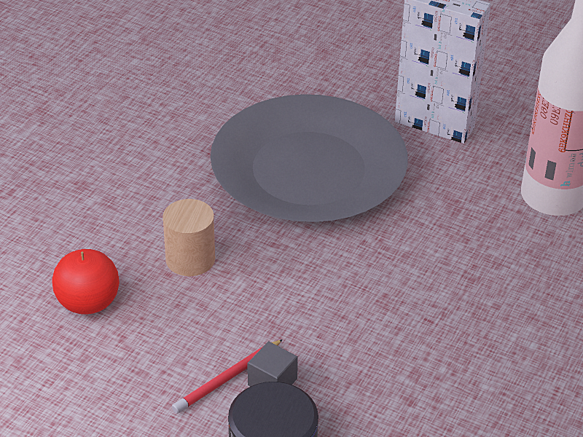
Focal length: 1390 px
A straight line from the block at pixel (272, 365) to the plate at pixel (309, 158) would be 0.4 metres long.
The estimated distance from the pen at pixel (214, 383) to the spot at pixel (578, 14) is 0.5 metres.
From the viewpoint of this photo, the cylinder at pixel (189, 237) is 1.5 metres away.
